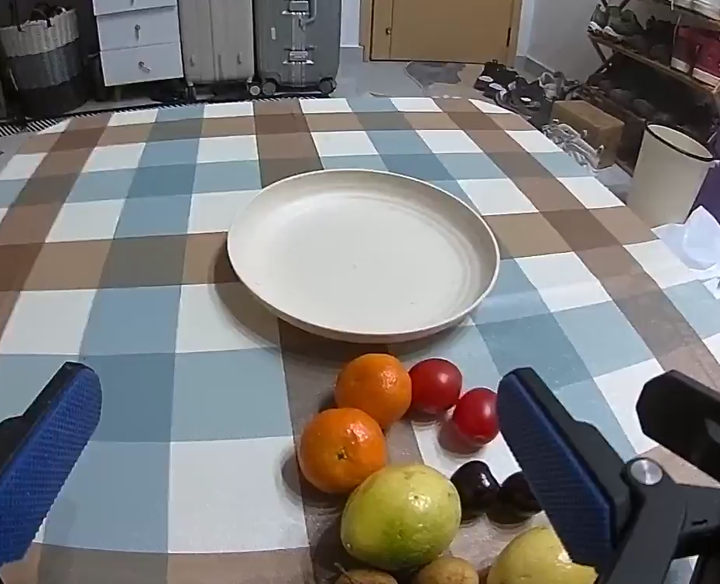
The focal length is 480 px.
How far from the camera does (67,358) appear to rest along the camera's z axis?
258 mm

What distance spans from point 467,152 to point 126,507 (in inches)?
19.16

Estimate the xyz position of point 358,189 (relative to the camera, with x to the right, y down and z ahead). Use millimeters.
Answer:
(-1, -90, 412)

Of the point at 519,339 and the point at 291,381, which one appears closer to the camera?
the point at 291,381

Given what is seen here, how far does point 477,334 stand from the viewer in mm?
313

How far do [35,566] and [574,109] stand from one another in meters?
1.791

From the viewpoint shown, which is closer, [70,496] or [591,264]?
[70,496]

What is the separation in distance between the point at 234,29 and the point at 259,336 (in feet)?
5.662

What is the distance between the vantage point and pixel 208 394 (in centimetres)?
25.8

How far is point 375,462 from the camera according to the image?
20.8 centimetres

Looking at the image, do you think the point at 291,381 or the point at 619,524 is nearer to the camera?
the point at 619,524

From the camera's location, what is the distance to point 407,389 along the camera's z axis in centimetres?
23.9

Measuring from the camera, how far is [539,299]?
34.4cm

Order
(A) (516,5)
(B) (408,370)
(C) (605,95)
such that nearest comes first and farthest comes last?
(B) (408,370)
(C) (605,95)
(A) (516,5)

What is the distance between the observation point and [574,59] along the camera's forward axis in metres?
2.016

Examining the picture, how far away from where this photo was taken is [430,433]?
25.5 cm

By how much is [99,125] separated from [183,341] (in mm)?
404

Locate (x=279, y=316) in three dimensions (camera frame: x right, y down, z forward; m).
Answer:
(-0.053, 0.017, 0.309)

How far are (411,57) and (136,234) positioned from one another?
7.716ft

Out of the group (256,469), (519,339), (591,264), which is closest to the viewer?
(256,469)

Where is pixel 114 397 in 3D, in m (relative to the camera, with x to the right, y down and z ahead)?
(-0.139, 0.065, 0.245)

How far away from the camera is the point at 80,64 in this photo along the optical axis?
1599 millimetres

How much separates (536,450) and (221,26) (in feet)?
6.267
